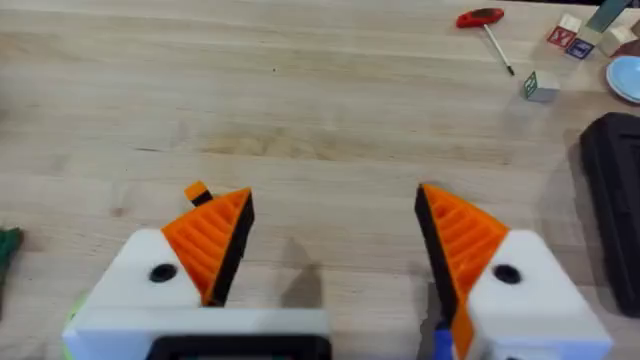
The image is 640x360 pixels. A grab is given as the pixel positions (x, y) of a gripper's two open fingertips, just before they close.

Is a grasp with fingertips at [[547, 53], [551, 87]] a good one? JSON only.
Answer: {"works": false, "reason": "finger_hits_object"}

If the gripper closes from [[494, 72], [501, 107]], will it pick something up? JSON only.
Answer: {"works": false, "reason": "misses"}

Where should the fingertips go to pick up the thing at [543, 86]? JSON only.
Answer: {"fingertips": [[518, 77], [558, 103]]}

